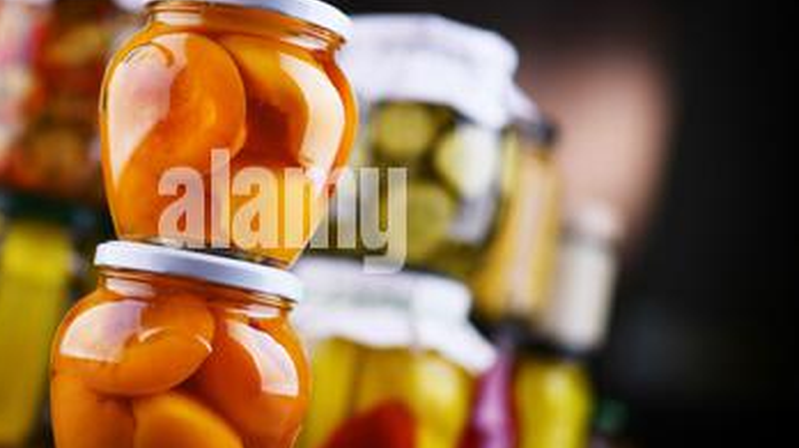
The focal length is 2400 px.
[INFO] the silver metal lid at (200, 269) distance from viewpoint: 91.3 centimeters
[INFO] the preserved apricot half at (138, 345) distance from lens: 90.0 centimeters
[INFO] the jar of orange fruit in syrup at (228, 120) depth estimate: 91.7 centimeters
